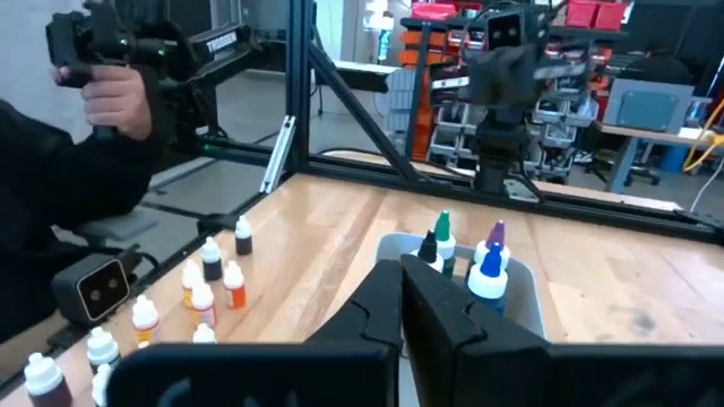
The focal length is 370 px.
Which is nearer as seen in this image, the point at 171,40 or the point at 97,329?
the point at 97,329

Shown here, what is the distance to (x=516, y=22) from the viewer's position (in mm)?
425

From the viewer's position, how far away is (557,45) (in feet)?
1.359

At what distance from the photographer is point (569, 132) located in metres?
1.987

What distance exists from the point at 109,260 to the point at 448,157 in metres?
2.090

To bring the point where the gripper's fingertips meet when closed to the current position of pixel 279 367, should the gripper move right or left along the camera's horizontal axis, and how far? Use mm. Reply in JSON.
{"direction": "left", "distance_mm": 19}

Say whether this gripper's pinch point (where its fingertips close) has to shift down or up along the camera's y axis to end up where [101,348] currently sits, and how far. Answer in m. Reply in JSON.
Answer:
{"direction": "down", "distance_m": 0.084}

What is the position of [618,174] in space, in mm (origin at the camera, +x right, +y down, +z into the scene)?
(1570, -189, 2239)

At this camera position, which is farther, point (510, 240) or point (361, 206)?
point (361, 206)

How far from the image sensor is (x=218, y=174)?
9.135ft

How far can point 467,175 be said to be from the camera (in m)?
0.745

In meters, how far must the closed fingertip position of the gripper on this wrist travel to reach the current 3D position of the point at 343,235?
0.399

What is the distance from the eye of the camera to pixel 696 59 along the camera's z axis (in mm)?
3526

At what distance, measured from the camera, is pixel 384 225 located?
543mm

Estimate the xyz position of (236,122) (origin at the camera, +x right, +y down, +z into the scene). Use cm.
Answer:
(-129.4, -84.4, 372.7)

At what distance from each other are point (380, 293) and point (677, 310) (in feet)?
1.640

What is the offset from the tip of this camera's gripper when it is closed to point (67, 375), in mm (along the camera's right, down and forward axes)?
(-237, 112, 168)

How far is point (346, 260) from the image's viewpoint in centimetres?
45.2

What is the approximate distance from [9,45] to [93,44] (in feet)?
6.084

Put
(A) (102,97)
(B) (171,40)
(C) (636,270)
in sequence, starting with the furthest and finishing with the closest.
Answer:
(B) (171,40), (C) (636,270), (A) (102,97)

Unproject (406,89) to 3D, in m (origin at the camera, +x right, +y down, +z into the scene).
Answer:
(0.302, -0.812, 2.571)

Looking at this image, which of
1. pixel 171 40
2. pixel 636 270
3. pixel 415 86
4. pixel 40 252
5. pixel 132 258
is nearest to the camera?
pixel 132 258

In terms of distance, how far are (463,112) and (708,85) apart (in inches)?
126.26

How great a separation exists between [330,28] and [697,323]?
4703 mm

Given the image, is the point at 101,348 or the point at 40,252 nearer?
the point at 101,348

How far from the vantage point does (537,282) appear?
443 millimetres

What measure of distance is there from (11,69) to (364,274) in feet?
7.013
